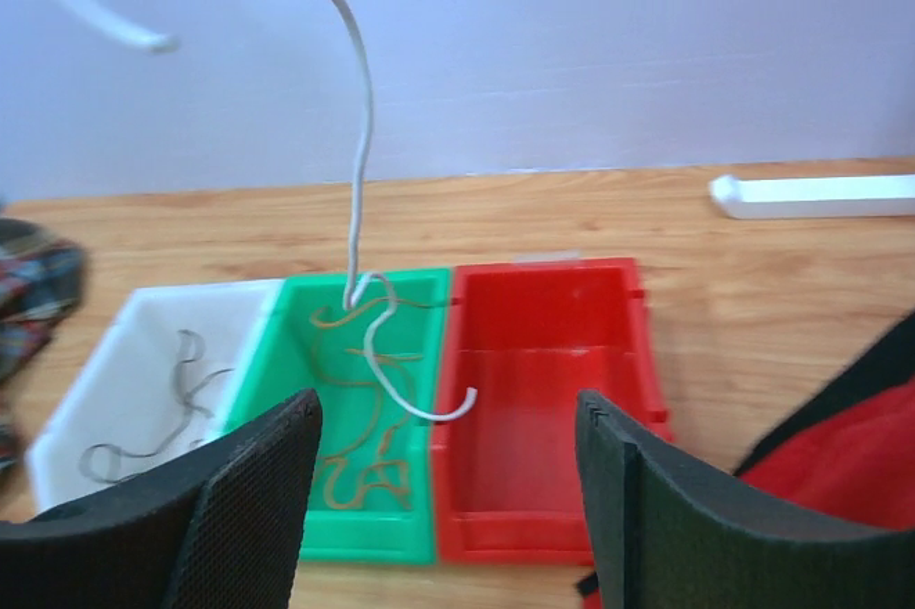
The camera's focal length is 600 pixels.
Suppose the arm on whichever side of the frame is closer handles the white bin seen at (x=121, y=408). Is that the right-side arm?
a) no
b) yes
a) no

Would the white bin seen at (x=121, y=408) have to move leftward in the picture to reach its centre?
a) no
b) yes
a) no

